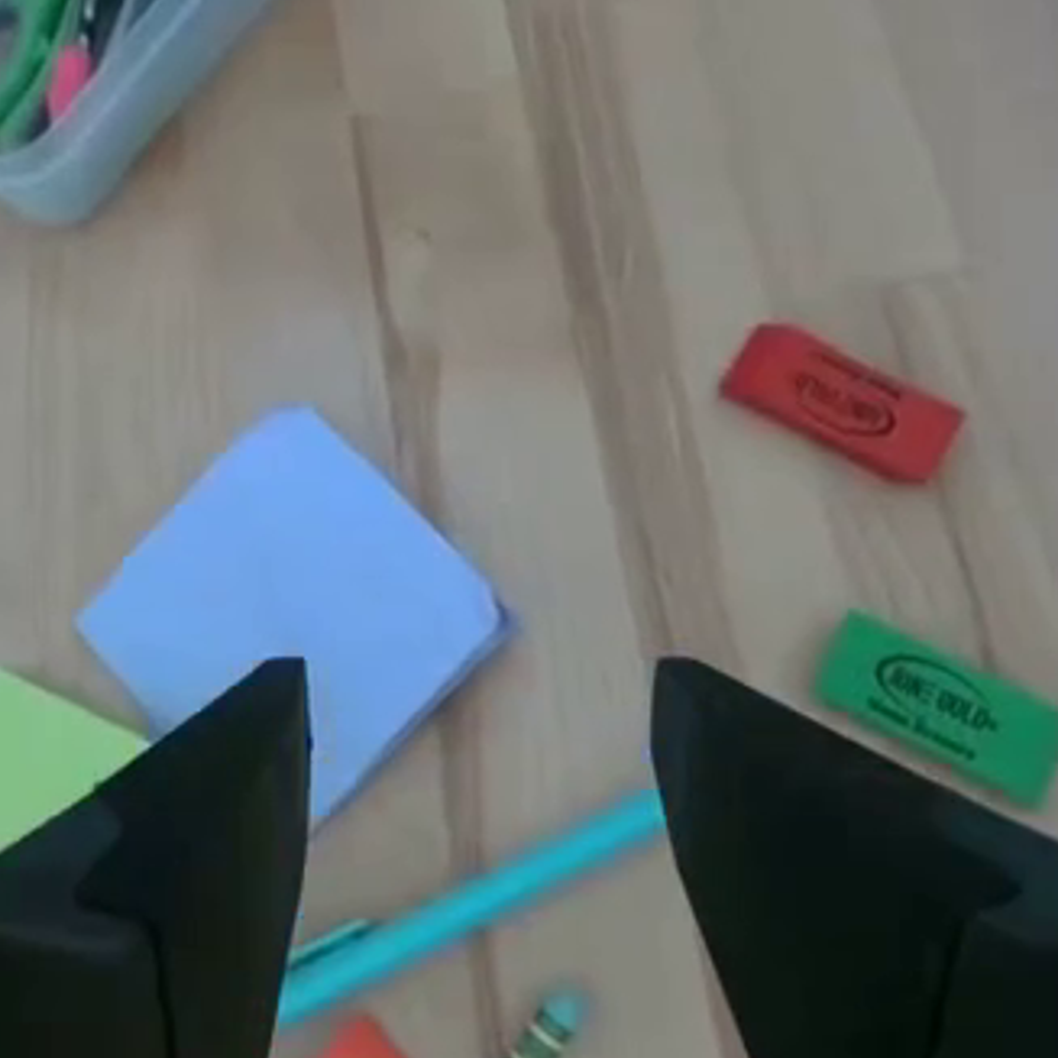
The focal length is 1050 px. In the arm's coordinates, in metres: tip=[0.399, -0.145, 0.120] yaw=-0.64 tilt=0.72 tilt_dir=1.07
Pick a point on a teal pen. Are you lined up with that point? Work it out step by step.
Teal pen: pixel (480, 891)
Where the gripper would land if it went straight down: (511, 817)
Error right in the image ≈ -0.006 m
Error up in the image ≈ -0.015 m
Image right, in the arm's axes = (cos(yaw), sin(yaw)) = (cos(-0.64), sin(-0.64)) = (0.802, -0.597)
Image up, in the arm's axes = (-sin(yaw), cos(yaw)) = (0.597, 0.802)
Move = error right × image right + error up × image up = -0.006 × (0.802, -0.597) + (-0.015) × (0.597, 0.802) = (-0.014, -0.008) m
Target = tip + move = (0.399, -0.145) + (-0.014, -0.008) = (0.385, -0.153) m
Distance to move = √((-0.014)² + (-0.008)²) = 0.016 m
Lined up (within 0.02 m)? 0.016 < 0.02, so yes
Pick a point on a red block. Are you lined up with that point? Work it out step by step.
Red block: pixel (839, 399)
Where the gripper would land if it went straight down: (511, 817)
Error right in the image ≈ 0.077 m
Error up in the image ≈ 0.087 m
Image right, in the arm's axes = (cos(yaw), sin(yaw)) = (cos(-0.64), sin(-0.64)) = (0.802, -0.597)
Image up, in the arm's axes = (-sin(yaw), cos(yaw)) = (0.597, 0.802)
Move = error right × image right + error up × image up = 0.077 × (0.802, -0.597) + 0.087 × (0.597, 0.802) = (0.114, 0.024) m
Target = tip + move = (0.399, -0.145) + (0.114, 0.024) = (0.513, -0.121) m
Distance to move = √(0.114² + 0.024²) = 0.116 m
Lined up (within 0.02 m)? 0.116 ≥ 0.02, so no
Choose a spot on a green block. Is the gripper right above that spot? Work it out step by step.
Green block: pixel (939, 703)
Where the gripper would land if it went straight down: (511, 817)
Error right in the image ≈ 0.088 m
Error up in the image ≈ 0.019 m
Image right, in the arm's axes = (cos(yaw), sin(yaw)) = (cos(-0.64), sin(-0.64)) = (0.802, -0.597)
Image up, in the arm's axes = (-sin(yaw), cos(yaw)) = (0.597, 0.802)
Move = error right × image right + error up × image up = 0.088 × (0.802, -0.597) + 0.019 × (0.597, 0.802) = (0.082, -0.037) m
Target = tip + move = (0.399, -0.145) + (0.082, -0.037) = (0.481, -0.182) m
Distance to move = √(0.082² + (-0.037)²) = 0.090 m
Lined up (within 0.02 m)? 0.090 ≥ 0.02, so no
